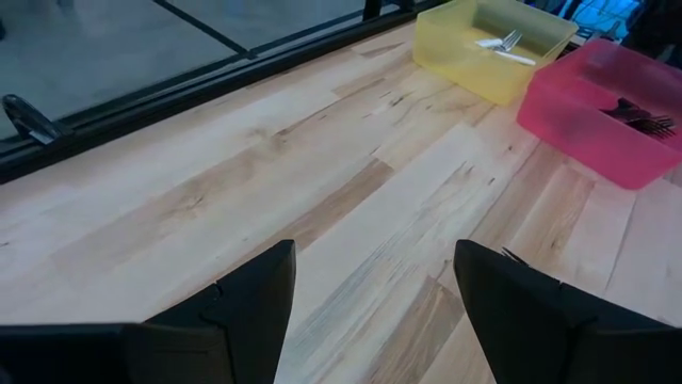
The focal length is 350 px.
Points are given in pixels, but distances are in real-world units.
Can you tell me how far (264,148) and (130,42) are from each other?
215.4 centimetres

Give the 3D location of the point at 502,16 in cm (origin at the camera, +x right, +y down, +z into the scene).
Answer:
(30.1, -34.1, 65.3)

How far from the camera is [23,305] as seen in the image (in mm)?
236

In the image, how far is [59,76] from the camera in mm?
1703

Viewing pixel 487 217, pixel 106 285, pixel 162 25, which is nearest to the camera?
pixel 106 285

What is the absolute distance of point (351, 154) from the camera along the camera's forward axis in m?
0.385

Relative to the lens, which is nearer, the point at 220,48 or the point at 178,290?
the point at 178,290

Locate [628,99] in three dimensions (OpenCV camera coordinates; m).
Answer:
(0.467, -0.157, 0.562)

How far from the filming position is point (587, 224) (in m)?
0.362

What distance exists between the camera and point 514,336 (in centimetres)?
7.6

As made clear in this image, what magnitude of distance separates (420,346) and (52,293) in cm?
26.8

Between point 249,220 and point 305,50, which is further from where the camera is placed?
point 305,50

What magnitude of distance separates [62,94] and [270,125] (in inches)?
70.49

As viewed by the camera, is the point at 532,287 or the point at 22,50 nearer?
the point at 532,287

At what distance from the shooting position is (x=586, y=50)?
56.0 cm

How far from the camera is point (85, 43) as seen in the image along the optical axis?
1921mm

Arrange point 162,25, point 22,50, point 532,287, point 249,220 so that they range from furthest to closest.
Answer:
point 162,25 > point 22,50 > point 249,220 > point 532,287

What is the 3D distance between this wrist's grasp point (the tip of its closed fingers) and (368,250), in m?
0.198

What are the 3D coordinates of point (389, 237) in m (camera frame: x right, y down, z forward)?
(0.041, 0.038, 0.317)

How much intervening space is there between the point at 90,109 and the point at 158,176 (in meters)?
1.628

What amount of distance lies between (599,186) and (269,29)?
2352 millimetres

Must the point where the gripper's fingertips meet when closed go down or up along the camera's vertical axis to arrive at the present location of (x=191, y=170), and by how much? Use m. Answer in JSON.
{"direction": "up", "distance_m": 0.044}

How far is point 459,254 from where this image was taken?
0.103 meters

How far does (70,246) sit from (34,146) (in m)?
0.112

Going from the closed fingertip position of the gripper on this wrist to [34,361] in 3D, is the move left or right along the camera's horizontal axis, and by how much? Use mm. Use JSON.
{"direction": "left", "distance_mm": 43}

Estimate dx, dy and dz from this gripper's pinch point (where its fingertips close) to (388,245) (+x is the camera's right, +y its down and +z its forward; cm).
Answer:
(2.9, 2.6, 20.1)

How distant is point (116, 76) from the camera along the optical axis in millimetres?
1764
